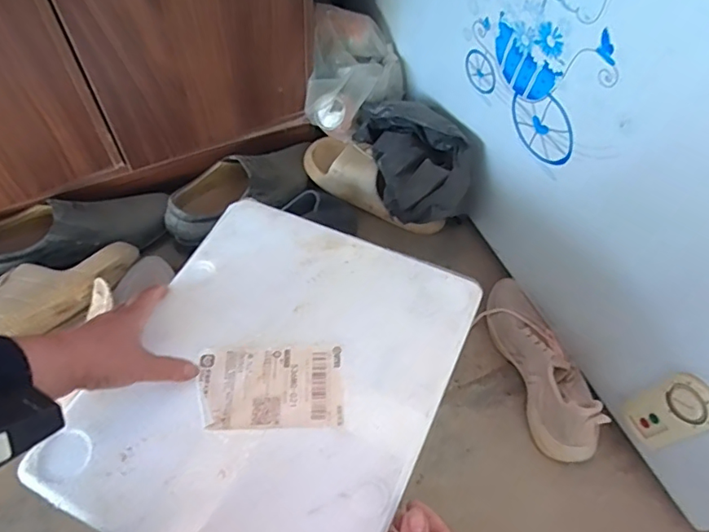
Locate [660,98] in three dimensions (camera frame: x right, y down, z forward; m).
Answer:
(0.268, -0.146, 0.453)

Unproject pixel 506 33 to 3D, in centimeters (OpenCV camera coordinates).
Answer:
(17.2, -26.2, 58.6)

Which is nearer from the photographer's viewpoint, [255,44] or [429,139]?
[255,44]

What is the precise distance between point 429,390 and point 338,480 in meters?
0.103

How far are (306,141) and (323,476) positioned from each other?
570mm

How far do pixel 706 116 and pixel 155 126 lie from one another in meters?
0.616

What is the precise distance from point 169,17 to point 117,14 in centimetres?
5.6

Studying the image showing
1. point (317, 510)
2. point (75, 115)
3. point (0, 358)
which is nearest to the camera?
point (0, 358)

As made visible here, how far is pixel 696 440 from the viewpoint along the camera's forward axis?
53.3cm

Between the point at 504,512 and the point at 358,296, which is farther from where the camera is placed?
the point at 504,512

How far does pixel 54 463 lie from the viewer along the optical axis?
405mm

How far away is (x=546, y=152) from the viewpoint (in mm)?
595

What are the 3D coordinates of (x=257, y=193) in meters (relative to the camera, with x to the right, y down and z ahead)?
(-0.141, -0.106, 0.758)

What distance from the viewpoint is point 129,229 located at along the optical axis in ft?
2.379

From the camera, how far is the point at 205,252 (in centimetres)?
52.8

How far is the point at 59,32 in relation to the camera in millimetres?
572

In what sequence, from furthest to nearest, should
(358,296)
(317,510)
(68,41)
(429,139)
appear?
(429,139)
(68,41)
(358,296)
(317,510)

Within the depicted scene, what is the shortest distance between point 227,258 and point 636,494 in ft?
1.850

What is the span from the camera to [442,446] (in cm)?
65.0

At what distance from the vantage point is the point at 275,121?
79.3cm

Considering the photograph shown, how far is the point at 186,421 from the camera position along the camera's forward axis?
42.6 cm

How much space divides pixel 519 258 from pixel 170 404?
51.9 centimetres

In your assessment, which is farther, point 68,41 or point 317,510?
point 68,41
